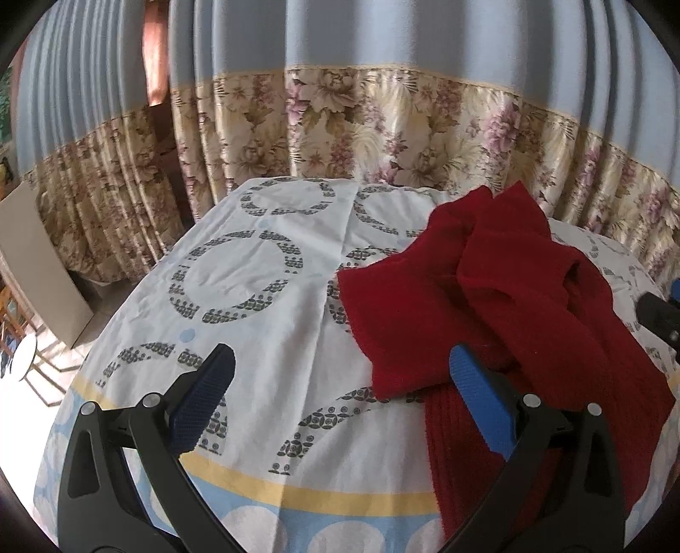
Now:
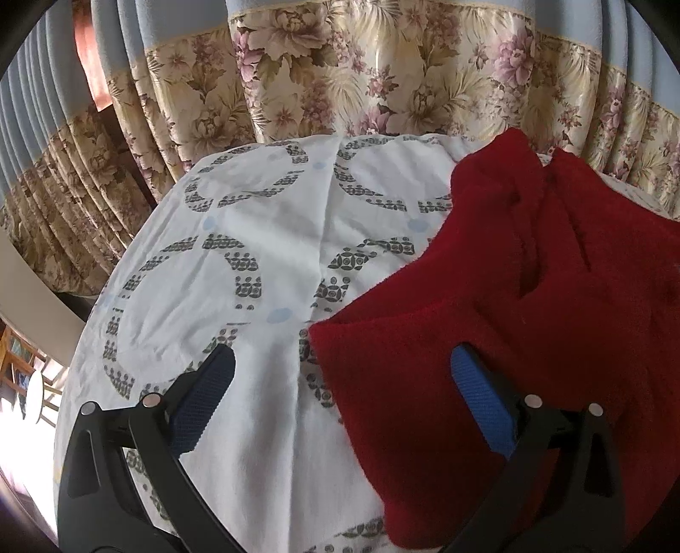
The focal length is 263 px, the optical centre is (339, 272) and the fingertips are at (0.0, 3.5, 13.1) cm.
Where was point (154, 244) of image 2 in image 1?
[216, 230]
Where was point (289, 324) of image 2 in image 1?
[321, 278]
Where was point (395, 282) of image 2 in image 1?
[384, 260]
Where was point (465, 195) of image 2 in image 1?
[434, 225]
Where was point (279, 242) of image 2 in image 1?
[315, 241]
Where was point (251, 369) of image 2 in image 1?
[296, 297]
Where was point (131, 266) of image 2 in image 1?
[195, 242]
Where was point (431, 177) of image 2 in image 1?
[418, 217]
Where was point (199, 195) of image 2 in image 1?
[254, 204]
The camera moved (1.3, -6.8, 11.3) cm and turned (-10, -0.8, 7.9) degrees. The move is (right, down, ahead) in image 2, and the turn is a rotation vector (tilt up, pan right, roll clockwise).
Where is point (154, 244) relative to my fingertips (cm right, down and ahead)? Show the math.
Match in image 1: (216, 230)
Lens distortion: too large to triangulate
Depth: about 23.5 cm
Right of the camera: about -20.3 cm
Down from the camera: about -3.0 cm
Offset = (right, down, depth) - fingertips = (-20.3, -3.0, 23.5) - (0.0, 3.5, 13.1) = (-20.3, -6.5, 10.4) cm
If I closed now, would that point be between the fingertips? no
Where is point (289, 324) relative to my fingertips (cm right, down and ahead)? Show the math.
Match in image 1: (321, 278)
Lens distortion: small
Without the rotation = (321, 278) rotated by (10, 0.8, -7.9) degrees = (322, 234)
Shift in y = 234 - 324 = -90 px
Pixels from centre = 234 - 272 = -38 px
Depth = (focal length * move down - pixels from centre * move ahead) / shift = (263 * (-6.8) - (-38) * 11.3) / (-90) = (-1788.4 - (-429.4)) / (-90) = -1359 / (-90) = 15.1 cm
Right of the camera: about -3.0 cm
Down from the camera: about 3.1 cm
Offset = (right, down, depth) - fingertips = (-3.0, 3.1, 15.1) - (0.0, 3.5, 13.1) = (-3.0, -0.4, 2.0) cm
If I closed now, would that point be between the fingertips? no
